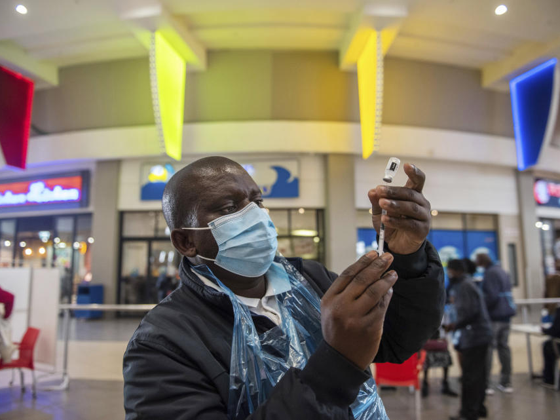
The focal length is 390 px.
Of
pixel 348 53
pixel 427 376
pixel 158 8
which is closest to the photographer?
pixel 427 376

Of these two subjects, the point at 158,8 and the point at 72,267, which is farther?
the point at 72,267

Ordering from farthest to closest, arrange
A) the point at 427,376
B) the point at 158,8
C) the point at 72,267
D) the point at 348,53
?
the point at 72,267 > the point at 348,53 > the point at 158,8 > the point at 427,376

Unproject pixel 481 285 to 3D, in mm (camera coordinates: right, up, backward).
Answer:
(2949, -1101, -5639)

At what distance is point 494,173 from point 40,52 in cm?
1325

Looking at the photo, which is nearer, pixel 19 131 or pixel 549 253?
pixel 19 131

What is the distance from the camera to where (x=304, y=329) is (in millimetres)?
1145

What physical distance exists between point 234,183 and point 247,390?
0.59 meters

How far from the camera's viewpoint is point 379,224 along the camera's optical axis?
104 cm

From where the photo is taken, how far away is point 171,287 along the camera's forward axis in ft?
32.6

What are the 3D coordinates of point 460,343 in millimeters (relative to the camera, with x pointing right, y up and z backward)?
(1985, -1466, -4251)

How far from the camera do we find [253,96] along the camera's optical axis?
1039cm

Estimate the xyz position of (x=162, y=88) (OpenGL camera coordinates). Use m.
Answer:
(-2.62, 2.71, -8.58)

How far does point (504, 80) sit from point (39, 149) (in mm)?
13521

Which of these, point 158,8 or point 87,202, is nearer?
point 158,8

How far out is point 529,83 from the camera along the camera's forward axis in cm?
1015

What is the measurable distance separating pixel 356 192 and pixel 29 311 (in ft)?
25.2

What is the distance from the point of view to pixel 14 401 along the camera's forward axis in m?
4.71

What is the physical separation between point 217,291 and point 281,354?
9.8 inches

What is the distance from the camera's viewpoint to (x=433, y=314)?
1079 mm

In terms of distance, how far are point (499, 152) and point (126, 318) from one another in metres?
11.5

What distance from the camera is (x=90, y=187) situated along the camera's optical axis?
1144 centimetres

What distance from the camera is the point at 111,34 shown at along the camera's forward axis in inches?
383
